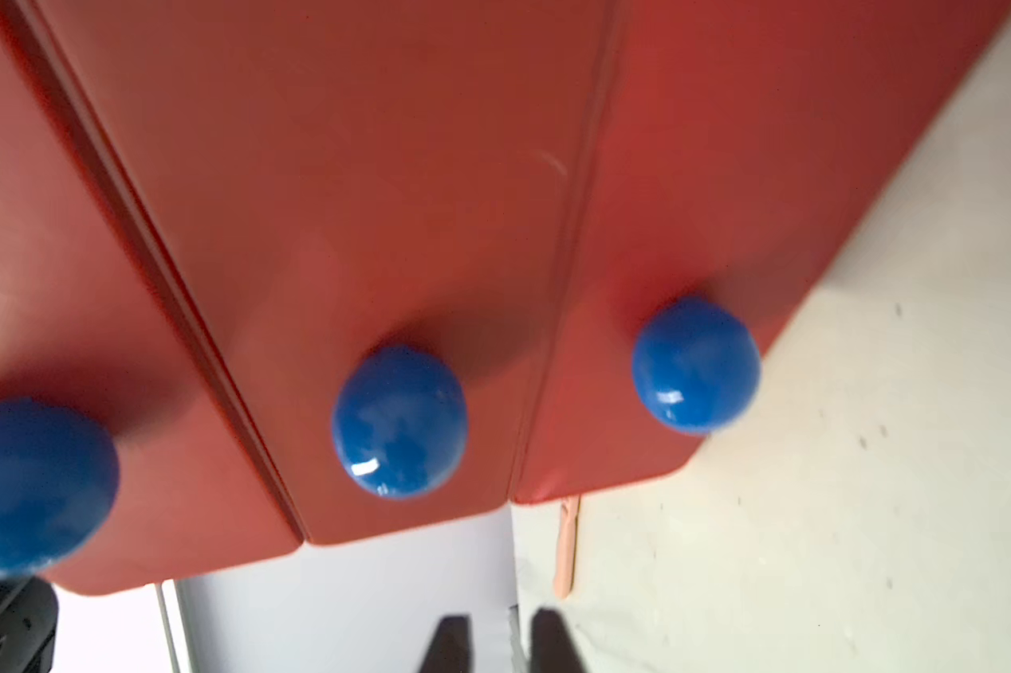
Find the true width of one of the knobs. In centimeters, please. Round it. Digits only. -> 3
If you measured from the camera, would the cabinet or the knobs be closer? -> cabinet
